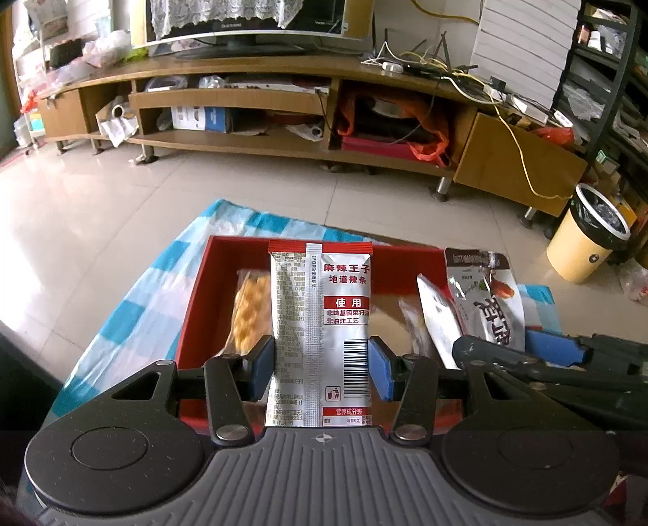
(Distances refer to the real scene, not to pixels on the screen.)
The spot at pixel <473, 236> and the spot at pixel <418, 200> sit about 8.8 in from each other.
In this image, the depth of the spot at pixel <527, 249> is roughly 35.3 in.
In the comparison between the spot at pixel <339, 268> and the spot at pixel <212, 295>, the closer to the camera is the spot at pixel <339, 268>.
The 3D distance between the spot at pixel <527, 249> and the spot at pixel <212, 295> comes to 41.0 in.
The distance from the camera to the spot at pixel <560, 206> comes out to 30.7 in.
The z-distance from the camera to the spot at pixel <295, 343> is 6.0 in.
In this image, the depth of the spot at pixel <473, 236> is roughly 35.2 in.
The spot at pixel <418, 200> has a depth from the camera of 38.6 in.
